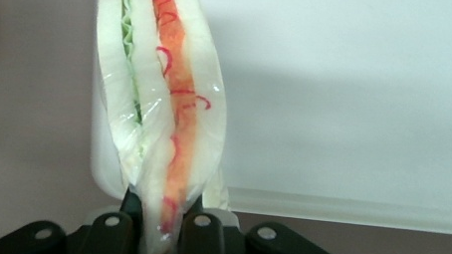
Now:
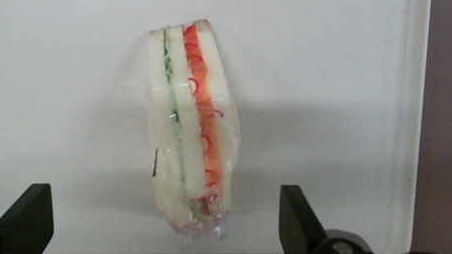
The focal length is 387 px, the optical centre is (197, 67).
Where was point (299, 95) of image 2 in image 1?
[421, 62]
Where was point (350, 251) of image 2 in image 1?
on the gripper
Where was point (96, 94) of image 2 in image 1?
[236, 47]
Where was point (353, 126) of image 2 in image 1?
out of view
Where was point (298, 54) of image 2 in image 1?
[425, 24]
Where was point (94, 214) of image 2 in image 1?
[223, 151]
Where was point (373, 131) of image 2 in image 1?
out of view
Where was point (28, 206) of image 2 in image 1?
on the gripper
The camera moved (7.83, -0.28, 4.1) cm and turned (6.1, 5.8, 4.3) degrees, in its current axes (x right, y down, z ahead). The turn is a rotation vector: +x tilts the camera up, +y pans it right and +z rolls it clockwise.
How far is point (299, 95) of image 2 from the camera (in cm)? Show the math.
In image 1: (421, 62)
Lens distortion: small
Without the rotation = (421, 62) rotated by (-6.1, -5.8, -4.3) degrees = (372, 88)
Disparity in x = 372 - 299 = 73 px
Pixels from centre = 372 - 197 = 175 px
Depth = (focal length * move right - pixels from centre * move ahead) / disparity = (387 * 7.83 - 175 * 4.1) / 73 = (3030.21 - 717.5) / 73 = 2312.71 / 73 = 31.7 cm
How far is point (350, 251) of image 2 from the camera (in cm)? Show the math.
In image 1: it moves with the camera, so can't triangulate
Estimated depth ≈ 10.1 cm
